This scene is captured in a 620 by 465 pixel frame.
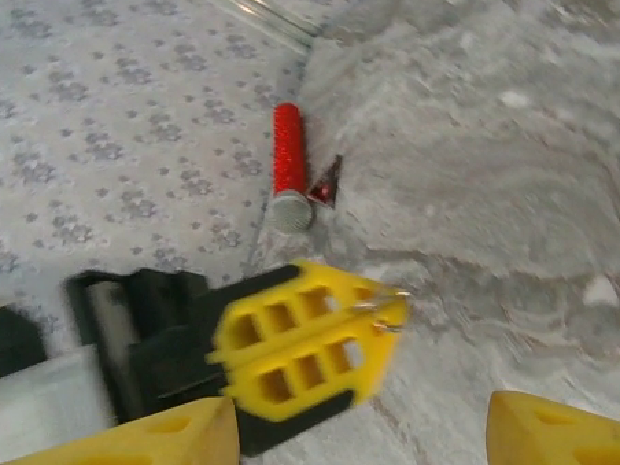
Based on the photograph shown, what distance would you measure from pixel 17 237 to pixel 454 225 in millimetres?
531

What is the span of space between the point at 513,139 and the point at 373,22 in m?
0.353

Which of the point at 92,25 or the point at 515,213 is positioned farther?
the point at 92,25

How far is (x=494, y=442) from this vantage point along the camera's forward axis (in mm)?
89

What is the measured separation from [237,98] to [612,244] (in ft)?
2.111

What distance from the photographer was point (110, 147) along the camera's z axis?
73.6 cm

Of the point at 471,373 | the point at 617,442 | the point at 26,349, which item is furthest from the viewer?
the point at 471,373

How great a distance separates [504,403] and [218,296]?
0.355ft

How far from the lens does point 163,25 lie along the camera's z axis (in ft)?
2.577

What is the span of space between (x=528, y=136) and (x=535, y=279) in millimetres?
111

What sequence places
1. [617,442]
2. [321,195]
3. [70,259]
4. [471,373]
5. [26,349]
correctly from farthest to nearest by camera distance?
[70,259]
[321,195]
[471,373]
[26,349]
[617,442]

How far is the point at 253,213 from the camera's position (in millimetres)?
827

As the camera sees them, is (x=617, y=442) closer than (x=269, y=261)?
Yes

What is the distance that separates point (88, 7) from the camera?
29.04 inches

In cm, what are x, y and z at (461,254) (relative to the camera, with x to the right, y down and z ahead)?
(11.7, 1.7, 40.4)

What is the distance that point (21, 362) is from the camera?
11.8cm

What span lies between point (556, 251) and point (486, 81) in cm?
18.2

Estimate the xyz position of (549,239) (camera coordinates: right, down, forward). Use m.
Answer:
(0.156, 0.004, 0.337)

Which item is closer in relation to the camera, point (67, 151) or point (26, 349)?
point (26, 349)

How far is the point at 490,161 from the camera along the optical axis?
409mm

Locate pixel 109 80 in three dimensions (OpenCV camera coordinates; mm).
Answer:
(-270, -206, 742)

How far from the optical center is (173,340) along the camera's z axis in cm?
16.9

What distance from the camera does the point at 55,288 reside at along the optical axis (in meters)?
0.688
